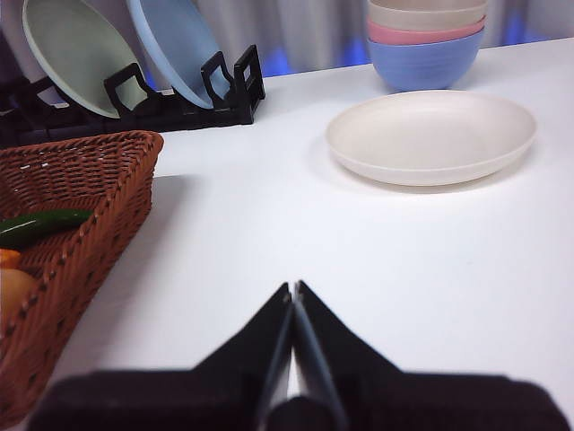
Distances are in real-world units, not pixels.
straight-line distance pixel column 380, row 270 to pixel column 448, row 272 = 4.5 centimetres
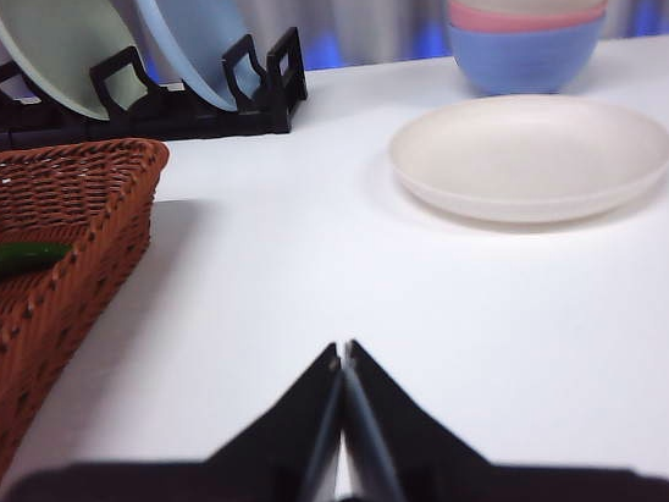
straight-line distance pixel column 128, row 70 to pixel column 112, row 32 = 5.2 centimetres
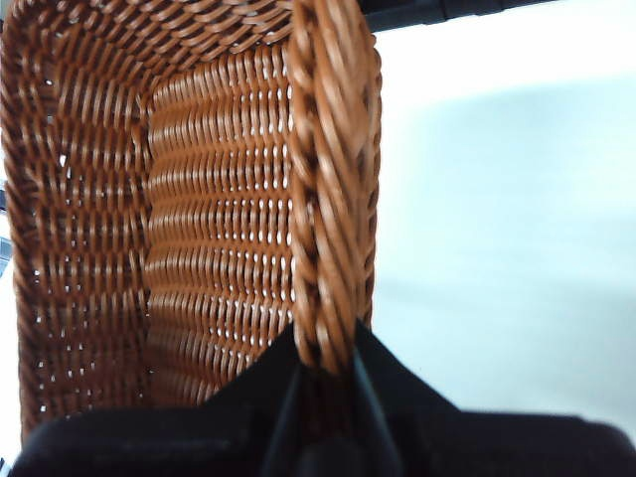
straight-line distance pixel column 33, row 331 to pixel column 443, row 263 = 25.8 centimetres
